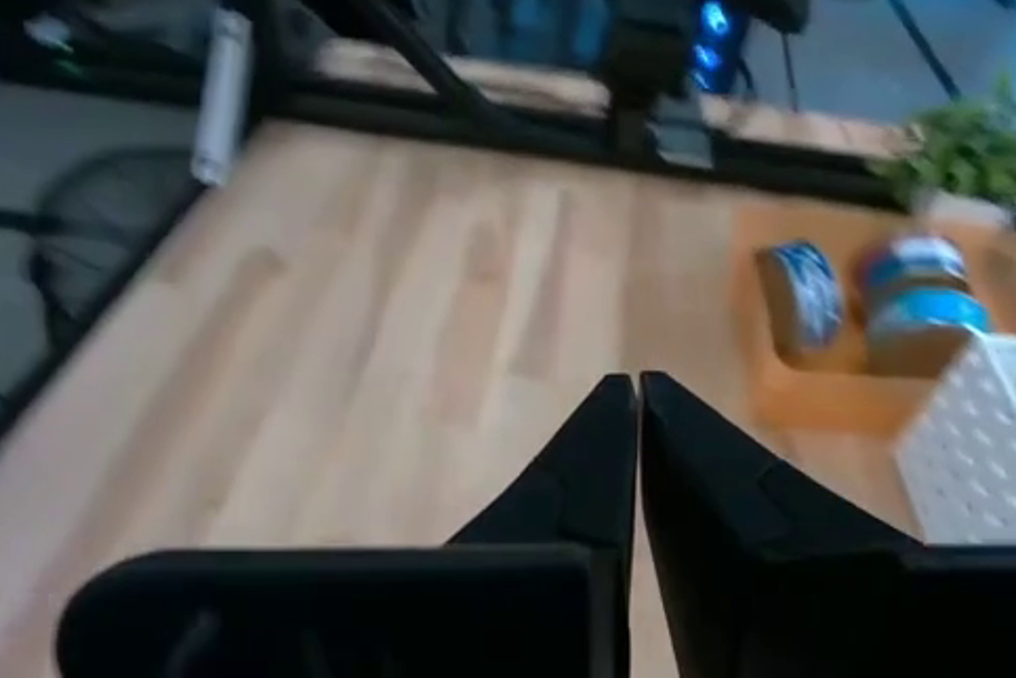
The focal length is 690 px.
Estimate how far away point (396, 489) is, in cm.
41.6
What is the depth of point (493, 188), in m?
0.65
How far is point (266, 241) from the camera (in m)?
0.56
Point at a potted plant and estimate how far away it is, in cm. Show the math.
Location: (981, 169)
Edges: (954, 101), (1006, 223)
Size in the image = √((1006 − 954)² + (223 − 101)²) = 133 px
Real size ≈ 11.8 cm
Depth = focal length × real size / size in the image = 690 × 11.8 / 133 = 61.2 cm
